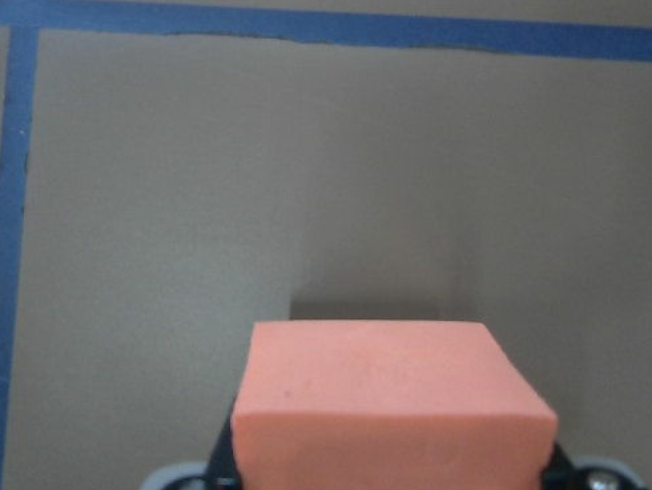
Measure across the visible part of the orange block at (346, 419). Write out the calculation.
Actual size ≈ 6.2 cm
Edges: (232, 419), (555, 419)
Apparent size = 555 - 232 = 323 px
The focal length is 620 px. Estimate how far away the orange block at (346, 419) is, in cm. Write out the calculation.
Depth = focal length * actual size / apparent size = 620 * 6.2 / 323 = 11.9 cm
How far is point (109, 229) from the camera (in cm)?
19.3
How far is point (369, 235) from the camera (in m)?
0.184
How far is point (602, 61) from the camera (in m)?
0.178
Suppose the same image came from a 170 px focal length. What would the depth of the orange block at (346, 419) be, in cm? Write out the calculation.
Depth = focal length * actual size / apparent size = 170 * 6.2 / 323 = 3.3 cm
